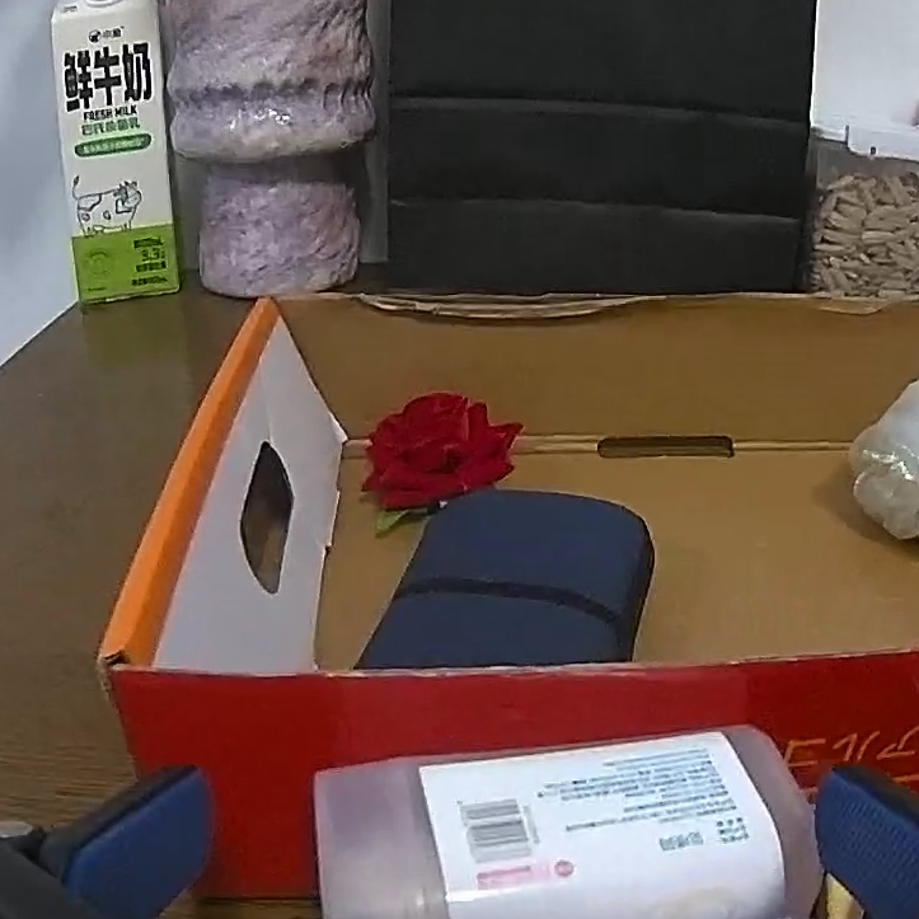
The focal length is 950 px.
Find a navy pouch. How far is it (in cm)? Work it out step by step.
Position in the image: (511, 576)
Edges: (400, 580), (651, 575)
Size in pixels = sqrt((651 - 400)**2 + (580 - 575)**2) = 251 px
Actual size ~ 7.5 cm
Distance = focal length * actual size / size in pixels = 950 * 7.5 / 251 = 28.4 cm
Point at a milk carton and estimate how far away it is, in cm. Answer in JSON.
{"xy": [117, 150], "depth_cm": 54.8}
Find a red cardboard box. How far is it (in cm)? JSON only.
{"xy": [778, 703], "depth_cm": 17.9}
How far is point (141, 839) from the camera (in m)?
0.113
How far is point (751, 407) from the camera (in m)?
0.400
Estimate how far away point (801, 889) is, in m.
0.147
